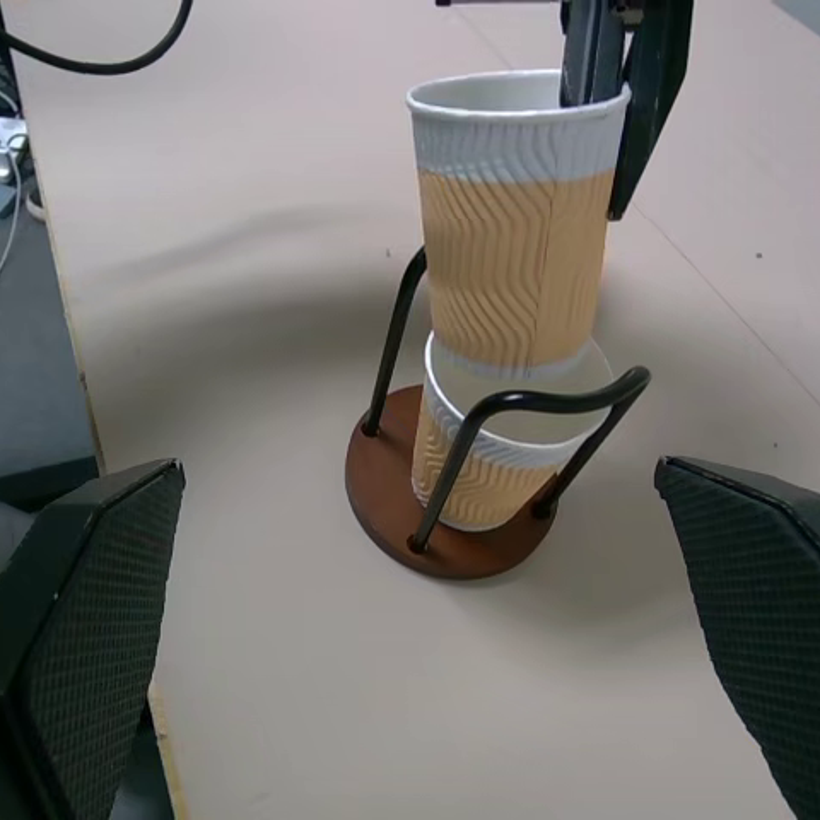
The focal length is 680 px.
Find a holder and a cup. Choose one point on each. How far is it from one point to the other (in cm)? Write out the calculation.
Holder: at (410, 533), depth: about 30.5 cm
Cup: at (516, 166), depth: about 17.2 cm
Difference across the image: about 11.9 cm
Depth difference = 30.5 - 17.2 = 13.3 cm
Straight-line distance = sqrt(difference across the image^2 + depth difference^2) = sqrt(11.9^2 + 13.3^2) = 17.8 cm
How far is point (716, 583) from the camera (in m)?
0.088
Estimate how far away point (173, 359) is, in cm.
35.8
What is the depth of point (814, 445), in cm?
37.1
